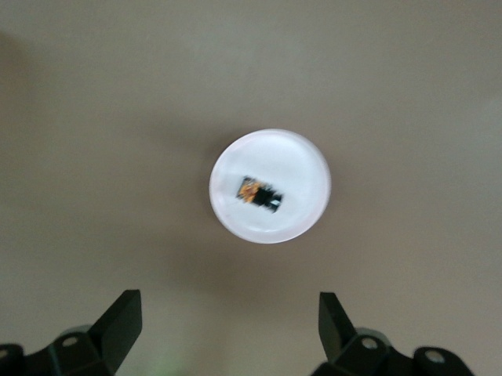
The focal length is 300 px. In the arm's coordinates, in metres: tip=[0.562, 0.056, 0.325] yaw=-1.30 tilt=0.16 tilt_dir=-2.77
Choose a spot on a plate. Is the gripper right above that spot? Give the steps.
Plate: pixel (279, 158)
Going straight down, the gripper lands at: (240, 170)
Gap right in the picture ≈ 0.061 m
Gap up in the picture ≈ 0.018 m
Picture right, in the arm's axes = (cos(yaw), sin(yaw)) = (cos(-1.30), sin(-1.30)) = (0.267, -0.964)
Picture up, in the arm's axes = (-sin(yaw), cos(yaw)) = (0.964, 0.267)
Move = gap right × picture right + gap up × picture up = 0.061 × (0.267, -0.964) + 0.018 × (0.964, 0.267) = (0.034, -0.054) m
Goal = tip + move = (0.562, 0.056) + (0.034, -0.054) = (0.596, 0.002) m
Length of the move = √(0.034² + (-0.054)²) = 0.064 m
Lined up (within 0.02 m)? 0.064 ≥ 0.02, so no
